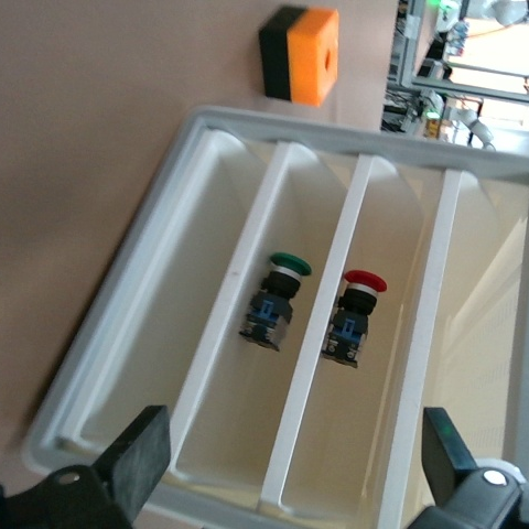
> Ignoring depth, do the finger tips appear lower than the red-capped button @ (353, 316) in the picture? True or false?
true
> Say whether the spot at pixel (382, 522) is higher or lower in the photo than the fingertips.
lower
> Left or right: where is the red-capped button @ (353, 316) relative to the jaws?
right
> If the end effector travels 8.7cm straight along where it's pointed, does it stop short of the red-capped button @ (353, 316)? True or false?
true
